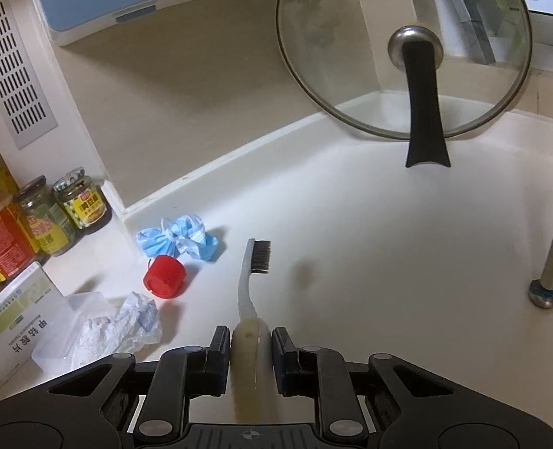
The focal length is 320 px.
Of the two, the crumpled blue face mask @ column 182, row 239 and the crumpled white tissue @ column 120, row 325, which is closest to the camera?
The crumpled white tissue, by the look of it.
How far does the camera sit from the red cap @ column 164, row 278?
It's roughly 27.5 cm from the lens.
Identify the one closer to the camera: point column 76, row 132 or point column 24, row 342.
Point column 24, row 342 is nearer the lens.
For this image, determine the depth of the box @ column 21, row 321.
Its depth is about 23.5 cm.
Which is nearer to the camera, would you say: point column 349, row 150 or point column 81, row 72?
It looks like point column 81, row 72 is nearer.
